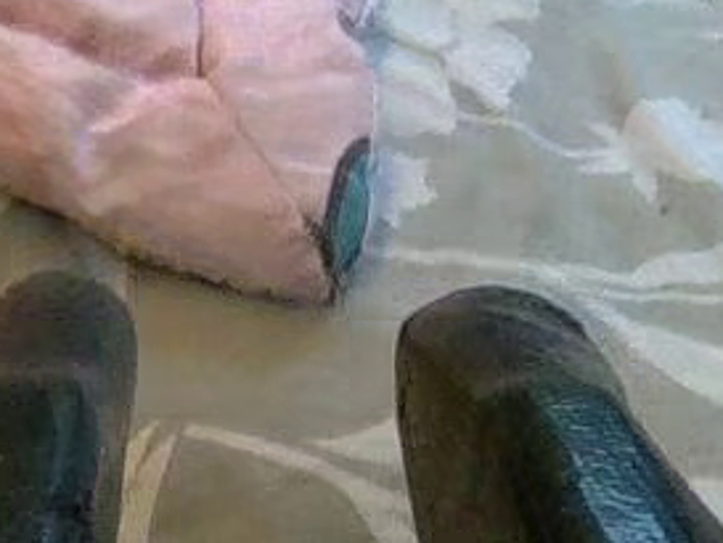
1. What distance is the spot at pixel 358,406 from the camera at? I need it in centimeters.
Estimated at 26.1 centimeters.
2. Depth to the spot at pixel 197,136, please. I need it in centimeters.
25.5 centimeters or so.
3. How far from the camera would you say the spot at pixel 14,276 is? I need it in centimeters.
Somewhere near 25.1 centimeters.
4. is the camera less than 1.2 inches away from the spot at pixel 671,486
no
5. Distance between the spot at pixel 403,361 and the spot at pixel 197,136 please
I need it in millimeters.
That's roughly 162 millimeters.
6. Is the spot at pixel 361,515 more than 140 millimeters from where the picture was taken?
yes
